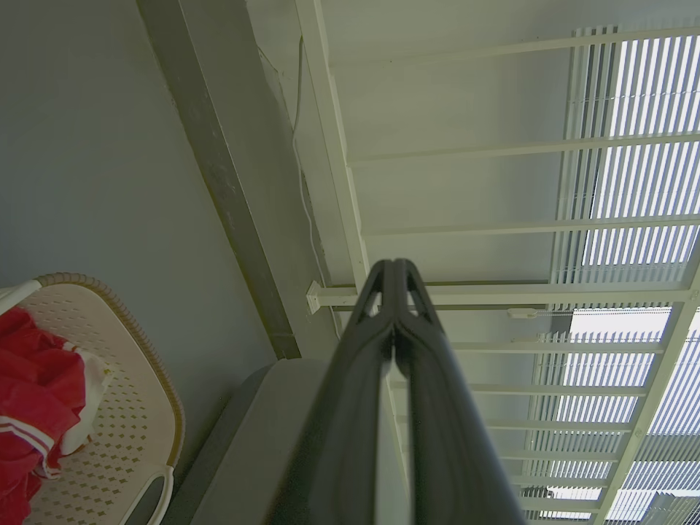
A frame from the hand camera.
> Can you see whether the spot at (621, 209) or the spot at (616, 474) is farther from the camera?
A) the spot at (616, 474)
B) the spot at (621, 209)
A
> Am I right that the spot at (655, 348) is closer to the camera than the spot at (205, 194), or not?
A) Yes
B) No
B
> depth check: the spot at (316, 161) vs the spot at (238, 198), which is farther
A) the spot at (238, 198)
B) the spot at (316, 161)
B
